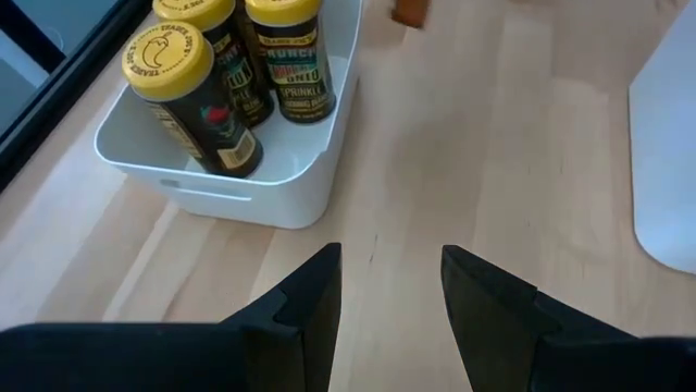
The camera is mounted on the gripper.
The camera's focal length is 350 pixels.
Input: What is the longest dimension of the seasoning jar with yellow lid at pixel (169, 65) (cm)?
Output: 11.3 centimetres
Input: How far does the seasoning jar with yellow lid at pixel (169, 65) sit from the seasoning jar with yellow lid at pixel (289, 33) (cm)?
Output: 7.6 centimetres
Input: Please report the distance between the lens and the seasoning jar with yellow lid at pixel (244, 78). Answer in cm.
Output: 26.1 centimetres
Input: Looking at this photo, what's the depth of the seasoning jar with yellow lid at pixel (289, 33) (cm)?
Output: 22.1 centimetres
